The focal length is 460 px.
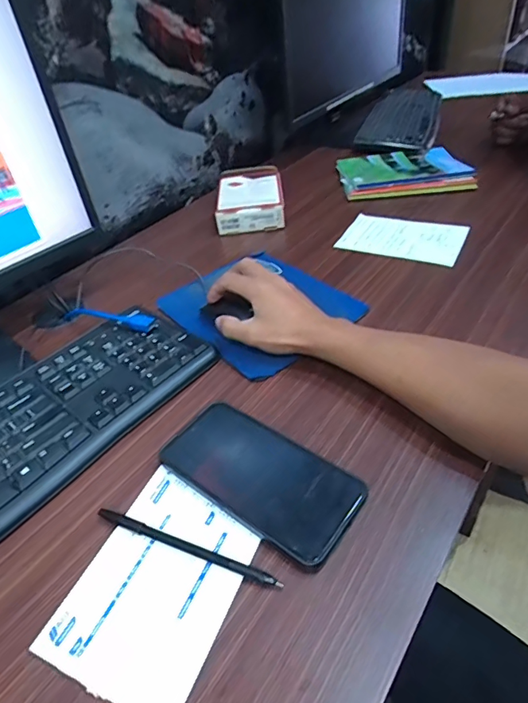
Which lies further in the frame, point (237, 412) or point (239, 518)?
point (237, 412)

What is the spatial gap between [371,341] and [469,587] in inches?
34.35

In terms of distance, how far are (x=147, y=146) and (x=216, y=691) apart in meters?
0.733

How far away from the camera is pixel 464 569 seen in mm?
1036

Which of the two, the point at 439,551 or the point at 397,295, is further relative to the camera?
the point at 397,295

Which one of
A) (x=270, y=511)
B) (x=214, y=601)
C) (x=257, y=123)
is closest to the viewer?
(x=214, y=601)

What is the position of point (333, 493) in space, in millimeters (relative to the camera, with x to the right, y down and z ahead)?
(53, 109, 349)

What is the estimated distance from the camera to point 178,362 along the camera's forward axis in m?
0.468

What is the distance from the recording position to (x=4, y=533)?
35.4 centimetres

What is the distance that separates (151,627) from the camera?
0.974ft

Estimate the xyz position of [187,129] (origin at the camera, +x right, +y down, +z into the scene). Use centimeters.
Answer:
(-13.4, -39.1, 80.7)

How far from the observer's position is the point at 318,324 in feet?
1.454

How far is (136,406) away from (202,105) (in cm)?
63.4

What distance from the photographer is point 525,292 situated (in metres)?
0.530

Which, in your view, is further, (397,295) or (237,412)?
(397,295)

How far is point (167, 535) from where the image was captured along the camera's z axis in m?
0.336

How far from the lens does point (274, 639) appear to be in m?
0.285

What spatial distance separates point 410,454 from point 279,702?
200mm

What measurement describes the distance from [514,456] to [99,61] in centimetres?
71.4

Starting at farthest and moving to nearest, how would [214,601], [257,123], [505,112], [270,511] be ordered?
[257,123]
[505,112]
[270,511]
[214,601]

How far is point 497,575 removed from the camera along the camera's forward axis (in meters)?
1.017

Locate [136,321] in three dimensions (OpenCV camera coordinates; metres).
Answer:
(-0.142, -0.033, 0.508)

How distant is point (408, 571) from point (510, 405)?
0.454ft
